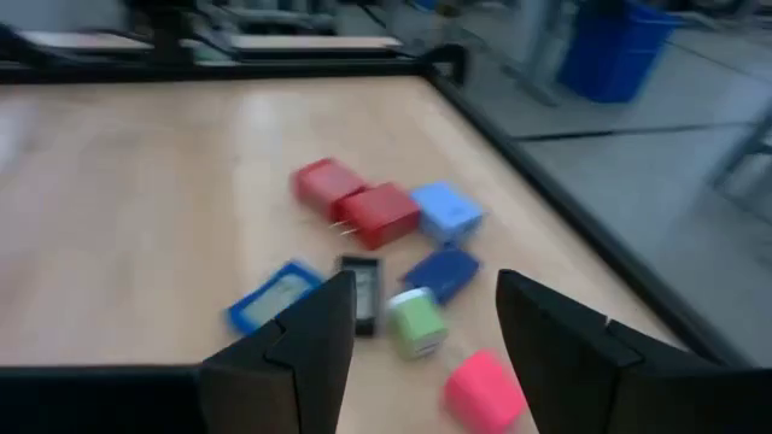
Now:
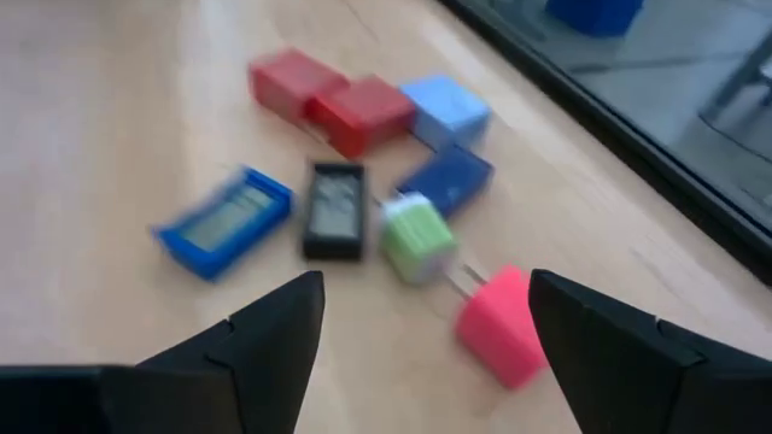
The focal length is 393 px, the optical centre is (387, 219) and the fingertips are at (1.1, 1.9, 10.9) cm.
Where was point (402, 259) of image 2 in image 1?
[404, 340]
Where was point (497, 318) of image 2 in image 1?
[475, 388]
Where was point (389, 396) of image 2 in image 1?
out of view
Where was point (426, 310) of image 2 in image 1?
[421, 379]
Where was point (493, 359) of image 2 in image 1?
[472, 420]
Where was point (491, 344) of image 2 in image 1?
[469, 408]
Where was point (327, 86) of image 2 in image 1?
[353, 192]
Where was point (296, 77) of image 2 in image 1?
[330, 185]
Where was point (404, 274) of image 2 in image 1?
[405, 351]
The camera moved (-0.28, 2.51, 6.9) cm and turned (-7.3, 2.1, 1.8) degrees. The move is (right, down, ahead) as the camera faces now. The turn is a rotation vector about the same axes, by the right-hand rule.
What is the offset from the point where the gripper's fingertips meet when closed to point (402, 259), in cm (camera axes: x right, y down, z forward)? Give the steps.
Match in image 1: (404, 340)
Lens distortion: small
Corrected for the turn = (404, 340) rotated by (7.3, -2.1, -1.8) degrees = (392, 287)
Shift in y = 287 - 259 = 28 px
Pixels from centre = 287 - 219 = 68 px
Depth = (focal length × move down - pixels from centre × move ahead) / shift = (393 × 2.51 - 68 × 6.9) / 28 = (986.43 - 469.2) / 28 = 517.23 / 28 = 18.5 cm
Right of the camera = (x - centre x) × depth / focal length = (402 - 387) × 18.5 / 393 = 0.7 cm
Down from the camera = (y - centre y) × depth / focal length = (259 - 219) × 18.5 / 393 = 1.9 cm
Offset = (right, down, depth) - fingertips = (0.7, 1.9, 18.5) - (1.1, 1.9, 10.9) = (-0.4, 0.0, 7.6) cm
Is that point where the fingertips would close? no
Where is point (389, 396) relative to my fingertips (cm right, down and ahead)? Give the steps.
Match in image 1: out of view, so can't triangulate
Depth ≈ 16.2 cm
Right of the camera = (x - centre x) × depth / focal length = (389 - 387) × 16.2 / 393 = 0.1 cm
Down from the camera = (y - centre y) × depth / focal length = (396 - 219) × 16.2 / 393 = 7.3 cm
Offset = (right, down, depth) - fingertips = (0.1, 7.3, 16.2) - (1.1, 1.9, 10.9) = (-1.0, 5.4, 5.3) cm
Is that point where the fingertips would close? no
